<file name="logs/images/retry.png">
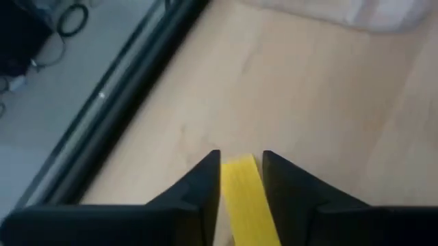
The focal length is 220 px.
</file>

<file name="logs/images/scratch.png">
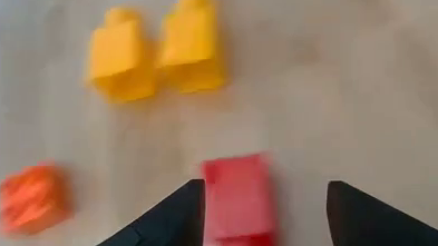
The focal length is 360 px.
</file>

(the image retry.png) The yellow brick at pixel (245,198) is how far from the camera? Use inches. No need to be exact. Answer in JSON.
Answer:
{"estimate_in": 5}
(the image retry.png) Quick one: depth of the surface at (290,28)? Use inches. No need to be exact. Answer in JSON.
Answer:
{"estimate_in": 6}
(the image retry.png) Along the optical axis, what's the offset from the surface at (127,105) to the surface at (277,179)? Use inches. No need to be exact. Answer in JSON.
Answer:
{"estimate_in": -4}
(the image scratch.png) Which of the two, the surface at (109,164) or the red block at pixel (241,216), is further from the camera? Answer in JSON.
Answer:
{"estimate": "surface at (109,164)"}
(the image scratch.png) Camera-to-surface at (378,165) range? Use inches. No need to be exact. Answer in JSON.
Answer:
{"estimate_in": 7}
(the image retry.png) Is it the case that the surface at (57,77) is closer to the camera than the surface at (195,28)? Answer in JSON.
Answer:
{"estimate": false}
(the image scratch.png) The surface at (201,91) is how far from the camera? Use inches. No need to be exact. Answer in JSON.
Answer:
{"estimate_in": 9}
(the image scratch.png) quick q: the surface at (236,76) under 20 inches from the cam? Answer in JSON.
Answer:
{"estimate": true}
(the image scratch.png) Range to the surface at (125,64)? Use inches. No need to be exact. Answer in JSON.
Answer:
{"estimate_in": 8}
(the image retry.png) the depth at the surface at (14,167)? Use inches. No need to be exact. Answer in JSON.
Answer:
{"estimate_in": 56}
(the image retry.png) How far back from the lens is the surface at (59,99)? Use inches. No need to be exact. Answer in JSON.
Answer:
{"estimate_in": 58}
